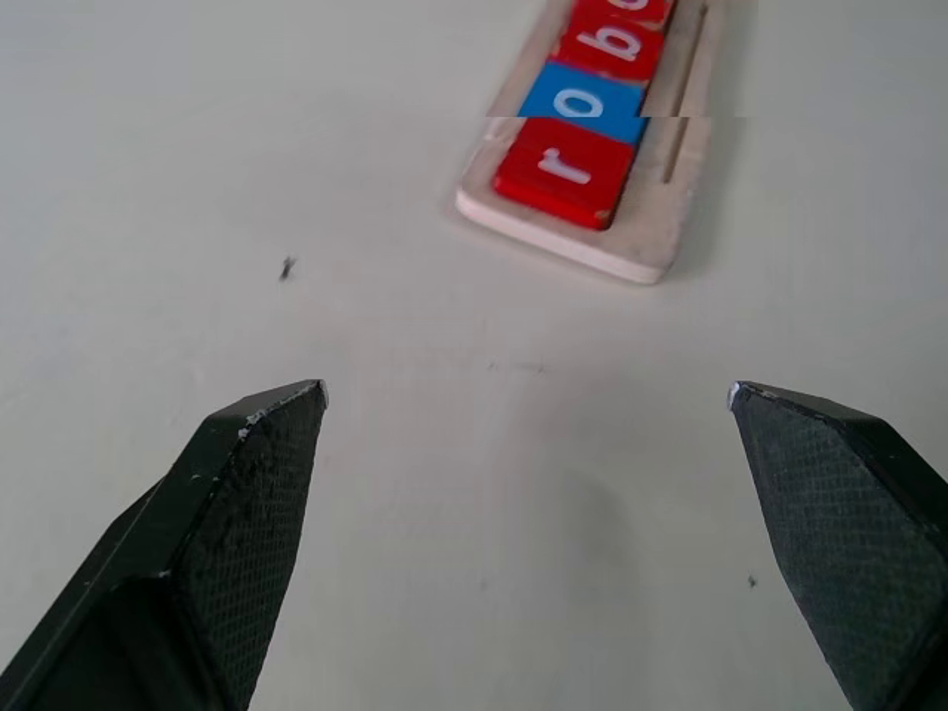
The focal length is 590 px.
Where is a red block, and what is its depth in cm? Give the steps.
Location: (560, 169)
Endpoints: (508, 151), (621, 191)
Apparent size = √((621 − 508)² + (191 − 151)²) = 120 px
True size ≈ 3.2 cm
Distance from the camera = focal length × true size ÷ apparent size = 590 × 3.2 ÷ 120 = 15.7 cm
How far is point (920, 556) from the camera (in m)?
0.060
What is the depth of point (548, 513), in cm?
12.1
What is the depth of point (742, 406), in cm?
9.7
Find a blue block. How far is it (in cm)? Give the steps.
Location: (578, 97)
Endpoints: (533, 88), (637, 115)
Apparent size = √((637 − 533)² + (115 − 88)²) = 107 px
True size ≈ 3.2 cm
Distance from the camera = focal length × true size ÷ apparent size = 590 × 3.2 ÷ 107 = 17.6 cm
